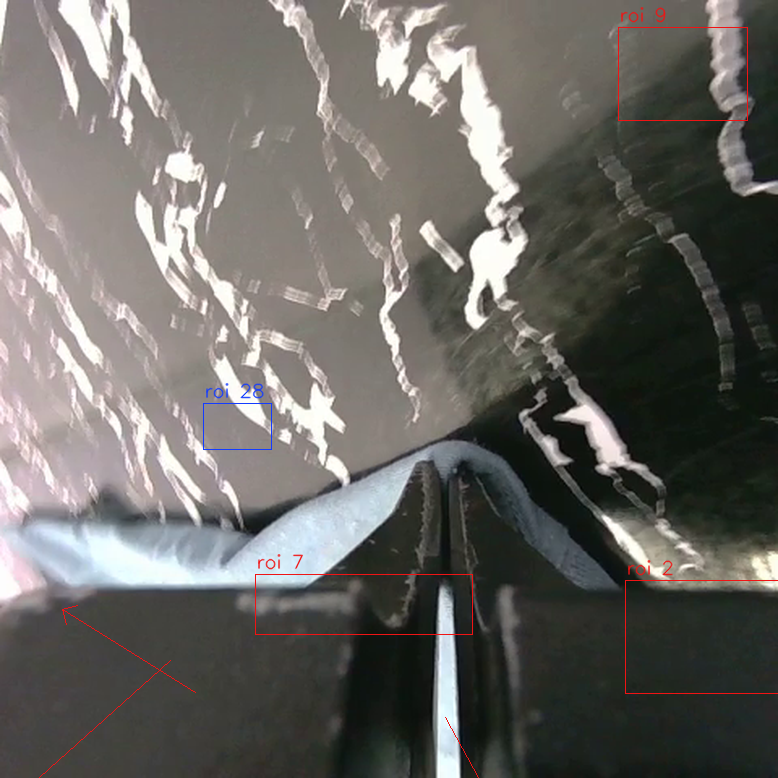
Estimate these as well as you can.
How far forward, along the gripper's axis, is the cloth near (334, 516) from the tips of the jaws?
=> ~1.3cm
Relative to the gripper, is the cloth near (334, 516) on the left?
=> yes
